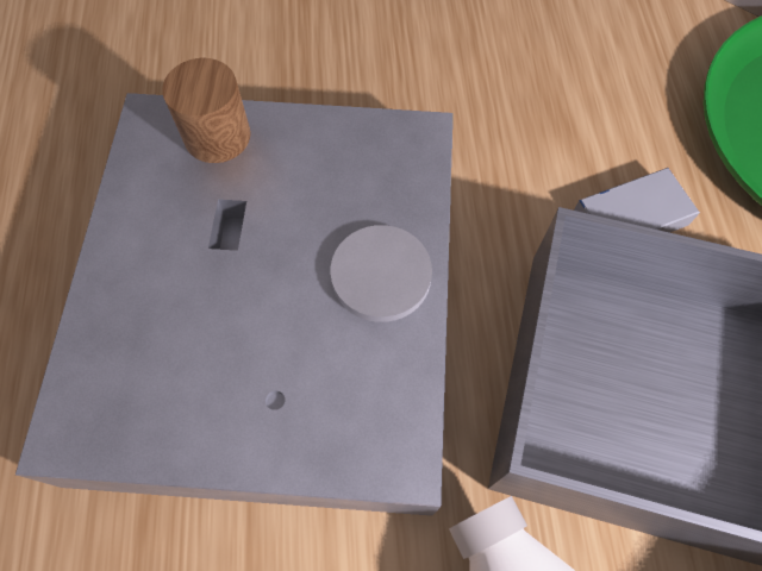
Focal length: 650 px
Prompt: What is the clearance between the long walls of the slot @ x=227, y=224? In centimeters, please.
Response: About 1.4 cm.

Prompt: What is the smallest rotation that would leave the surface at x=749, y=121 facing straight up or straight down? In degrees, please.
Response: About 0°.

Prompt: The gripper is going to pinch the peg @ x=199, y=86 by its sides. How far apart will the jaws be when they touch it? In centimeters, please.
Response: About 3.4 cm.

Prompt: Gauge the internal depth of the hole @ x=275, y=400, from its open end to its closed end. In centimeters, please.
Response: About 0.4 cm.

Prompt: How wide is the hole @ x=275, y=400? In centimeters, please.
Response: About 0.8 cm.

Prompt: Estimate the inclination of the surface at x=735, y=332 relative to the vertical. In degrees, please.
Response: About 90°.

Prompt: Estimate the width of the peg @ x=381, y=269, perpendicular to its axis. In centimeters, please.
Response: About 4.6 cm.

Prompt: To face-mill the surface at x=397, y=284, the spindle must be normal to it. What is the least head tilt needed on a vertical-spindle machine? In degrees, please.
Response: About 0°.

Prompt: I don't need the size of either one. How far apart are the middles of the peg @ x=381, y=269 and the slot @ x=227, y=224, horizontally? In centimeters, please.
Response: About 7.8 cm.

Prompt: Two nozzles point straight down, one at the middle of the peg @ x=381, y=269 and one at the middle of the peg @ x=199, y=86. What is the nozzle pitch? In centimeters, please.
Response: About 11.5 cm.

